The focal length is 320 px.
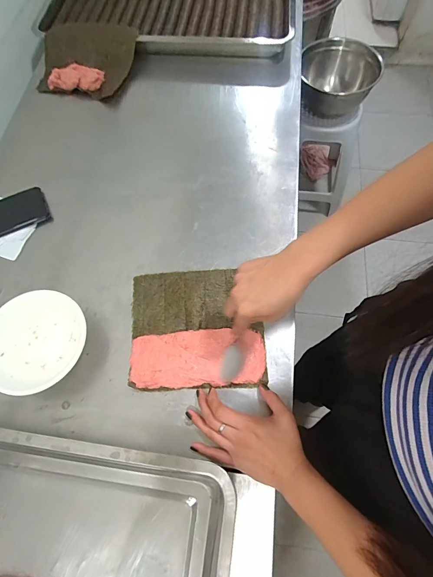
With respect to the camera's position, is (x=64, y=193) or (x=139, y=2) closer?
(x=64, y=193)

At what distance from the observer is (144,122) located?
0.66 m

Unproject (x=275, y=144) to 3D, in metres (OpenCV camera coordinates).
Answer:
(0.115, -0.282, 0.630)

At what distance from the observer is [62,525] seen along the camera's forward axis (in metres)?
0.40

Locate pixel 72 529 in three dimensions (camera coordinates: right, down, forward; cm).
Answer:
(-17.8, 29.7, 39.7)

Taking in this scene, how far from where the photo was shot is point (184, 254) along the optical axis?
1.797 feet

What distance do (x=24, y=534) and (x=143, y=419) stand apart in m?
0.19

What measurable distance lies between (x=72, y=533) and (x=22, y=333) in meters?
0.27

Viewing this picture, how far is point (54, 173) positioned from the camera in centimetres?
60.7

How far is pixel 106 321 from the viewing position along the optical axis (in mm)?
503

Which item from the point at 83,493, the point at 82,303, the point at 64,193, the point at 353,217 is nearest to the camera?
the point at 353,217

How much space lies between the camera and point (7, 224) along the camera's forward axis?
0.57 m

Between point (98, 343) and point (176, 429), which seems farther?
point (98, 343)

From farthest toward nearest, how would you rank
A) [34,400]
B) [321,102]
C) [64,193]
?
[321,102]
[64,193]
[34,400]

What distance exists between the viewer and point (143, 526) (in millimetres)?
396

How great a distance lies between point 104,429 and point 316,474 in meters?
0.28

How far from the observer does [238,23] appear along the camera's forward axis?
2.410 feet

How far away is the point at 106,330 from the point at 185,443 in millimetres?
203

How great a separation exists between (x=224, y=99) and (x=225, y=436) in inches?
25.42

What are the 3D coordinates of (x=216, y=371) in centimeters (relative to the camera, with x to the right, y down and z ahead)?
(0.0, 11.8, 45.8)

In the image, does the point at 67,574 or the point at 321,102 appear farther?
the point at 321,102

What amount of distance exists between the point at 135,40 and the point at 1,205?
463mm

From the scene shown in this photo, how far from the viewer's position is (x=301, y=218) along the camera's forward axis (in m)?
1.52
